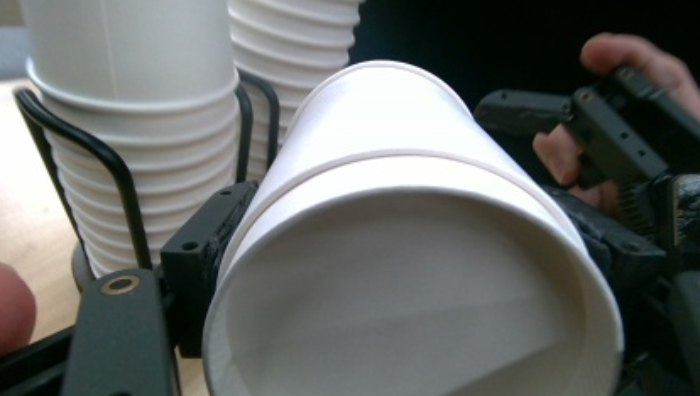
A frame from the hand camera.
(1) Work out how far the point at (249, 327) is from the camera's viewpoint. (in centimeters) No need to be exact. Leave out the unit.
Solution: 7
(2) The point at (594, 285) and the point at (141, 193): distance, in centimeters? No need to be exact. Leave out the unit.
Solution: 17
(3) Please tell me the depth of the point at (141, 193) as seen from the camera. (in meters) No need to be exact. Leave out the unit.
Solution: 0.17
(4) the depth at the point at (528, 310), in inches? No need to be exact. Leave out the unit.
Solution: 3
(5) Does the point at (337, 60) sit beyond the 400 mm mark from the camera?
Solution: Nope.
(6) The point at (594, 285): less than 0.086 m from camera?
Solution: Yep.
